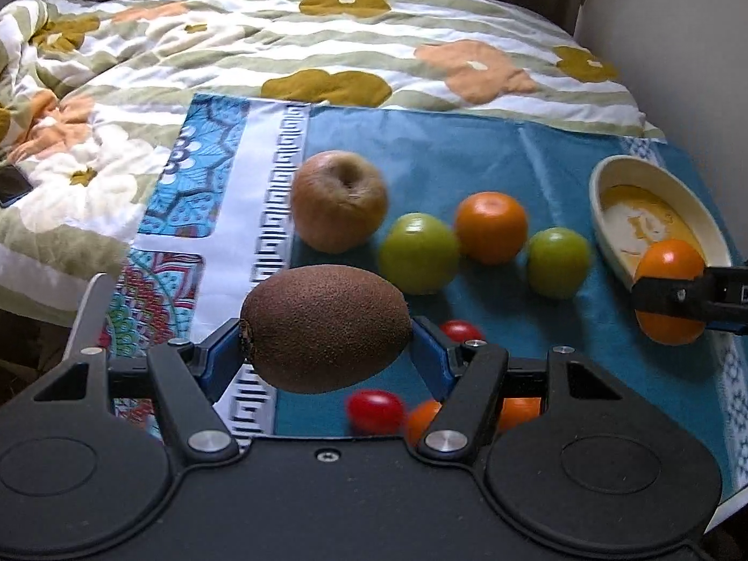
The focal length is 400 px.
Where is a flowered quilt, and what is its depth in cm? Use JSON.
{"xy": [226, 40], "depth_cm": 90.7}
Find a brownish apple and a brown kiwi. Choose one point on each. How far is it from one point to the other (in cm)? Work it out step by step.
Brownish apple: pixel (337, 201), depth: about 26.0 cm
Brown kiwi: pixel (327, 327), depth: about 12.5 cm
Offset across the image: about 5.1 cm
Depth offset = 26.0 - 12.5 = 13.5 cm
Distance = sqrt(offset across the image^2 + depth offset^2) = sqrt(5.1^2 + 13.5^2) = 14.4 cm
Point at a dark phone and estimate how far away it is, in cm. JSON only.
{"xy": [9, 184], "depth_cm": 61.1}
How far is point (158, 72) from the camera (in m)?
0.839
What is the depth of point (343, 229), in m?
0.265
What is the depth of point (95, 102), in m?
0.779
